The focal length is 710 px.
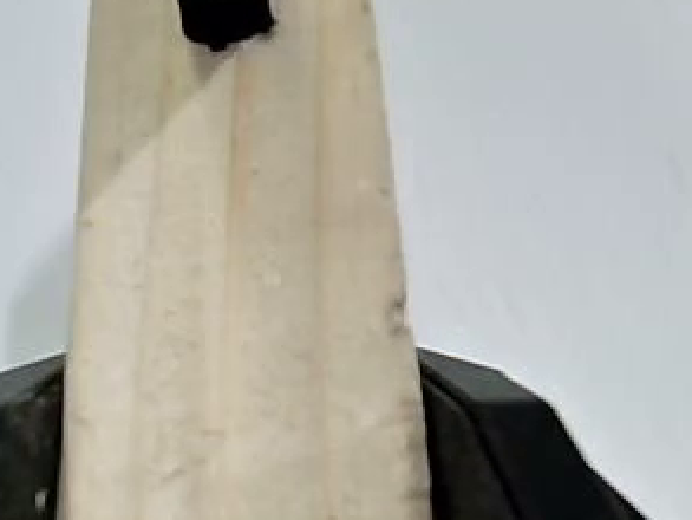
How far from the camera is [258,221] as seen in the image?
0.088 meters

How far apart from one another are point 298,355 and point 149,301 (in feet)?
0.062

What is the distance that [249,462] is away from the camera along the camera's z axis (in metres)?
0.073

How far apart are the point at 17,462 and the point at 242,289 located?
0.031 metres

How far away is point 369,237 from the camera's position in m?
0.088

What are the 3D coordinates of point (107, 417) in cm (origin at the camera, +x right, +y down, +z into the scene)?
(-2.6, 1.7, 7.5)

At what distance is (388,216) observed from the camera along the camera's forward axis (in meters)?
0.090

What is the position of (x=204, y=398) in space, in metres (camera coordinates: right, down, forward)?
(-0.016, 0.015, 0.076)

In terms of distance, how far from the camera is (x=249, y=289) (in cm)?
8.3

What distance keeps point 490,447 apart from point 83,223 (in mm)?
56

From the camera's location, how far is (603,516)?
0.197 feet

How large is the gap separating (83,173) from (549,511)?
0.226ft

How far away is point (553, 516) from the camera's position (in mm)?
59

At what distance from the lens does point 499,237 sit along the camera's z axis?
0.408ft

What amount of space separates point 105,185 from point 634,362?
0.082 meters

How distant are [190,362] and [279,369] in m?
0.010

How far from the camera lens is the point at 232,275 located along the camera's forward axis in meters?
0.084

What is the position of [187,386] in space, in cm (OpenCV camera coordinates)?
(-1.8, 1.4, 7.7)
